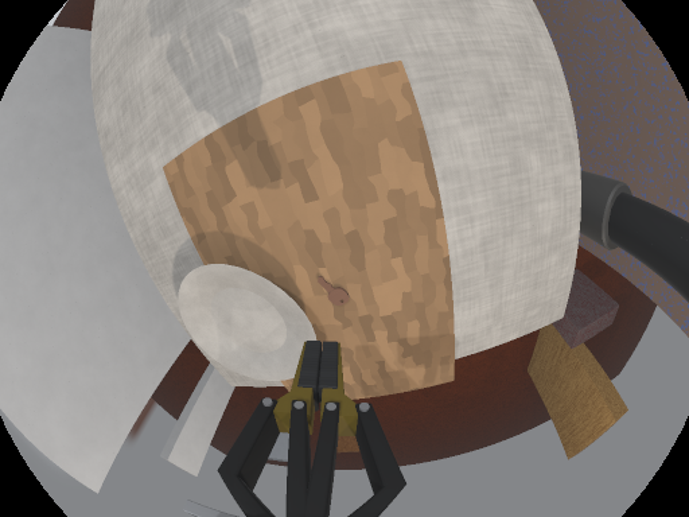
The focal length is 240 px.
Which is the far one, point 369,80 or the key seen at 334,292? key seen at 334,292
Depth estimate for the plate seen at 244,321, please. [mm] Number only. 253
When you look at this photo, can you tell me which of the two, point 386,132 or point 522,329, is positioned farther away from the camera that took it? point 522,329
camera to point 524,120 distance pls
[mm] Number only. 141
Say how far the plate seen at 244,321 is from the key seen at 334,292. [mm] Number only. 118
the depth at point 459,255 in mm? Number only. 203
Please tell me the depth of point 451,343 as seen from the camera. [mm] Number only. 252
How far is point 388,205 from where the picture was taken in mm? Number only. 189
